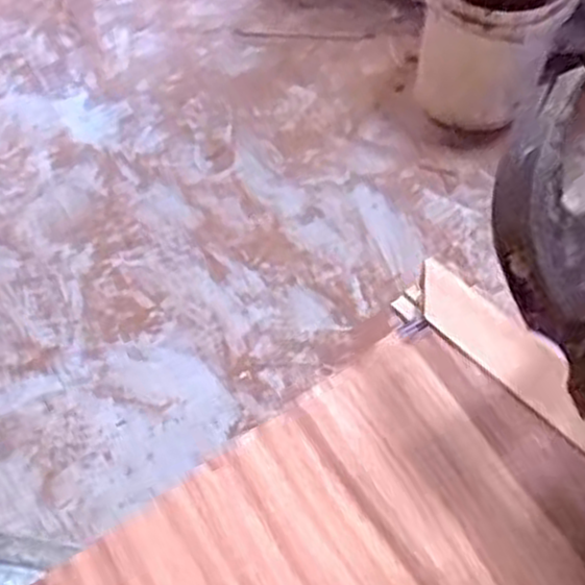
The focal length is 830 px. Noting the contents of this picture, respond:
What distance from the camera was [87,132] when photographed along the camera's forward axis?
5.403ft

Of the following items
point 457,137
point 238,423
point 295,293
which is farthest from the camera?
point 457,137

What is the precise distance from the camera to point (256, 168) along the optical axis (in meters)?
1.608

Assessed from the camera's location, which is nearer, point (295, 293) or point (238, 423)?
point (238, 423)

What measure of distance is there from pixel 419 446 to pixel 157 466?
83.4cm

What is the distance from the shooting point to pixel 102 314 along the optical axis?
4.502 ft

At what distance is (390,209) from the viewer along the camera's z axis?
157.4 cm

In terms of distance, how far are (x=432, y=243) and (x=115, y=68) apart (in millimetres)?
762

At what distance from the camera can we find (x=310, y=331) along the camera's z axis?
1.378 metres

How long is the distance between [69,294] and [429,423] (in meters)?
1.064

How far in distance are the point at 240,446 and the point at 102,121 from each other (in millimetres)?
1361

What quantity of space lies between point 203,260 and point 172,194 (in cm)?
17.3

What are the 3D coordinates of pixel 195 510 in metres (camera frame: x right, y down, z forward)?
(-0.048, 0.108, 0.401)

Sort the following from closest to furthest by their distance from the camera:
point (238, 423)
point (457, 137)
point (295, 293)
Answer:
point (238, 423) → point (295, 293) → point (457, 137)

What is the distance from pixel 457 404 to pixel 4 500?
0.906m

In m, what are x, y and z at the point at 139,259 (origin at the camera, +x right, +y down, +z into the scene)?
(-0.273, -0.056, 1.464)

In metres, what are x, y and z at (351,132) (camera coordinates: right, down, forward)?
(0.107, -0.301, 1.678)

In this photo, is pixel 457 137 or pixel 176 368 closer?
pixel 176 368

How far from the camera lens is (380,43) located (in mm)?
1873

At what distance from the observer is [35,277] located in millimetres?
1413

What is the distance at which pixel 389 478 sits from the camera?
41.6 cm

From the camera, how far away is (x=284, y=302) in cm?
142.1
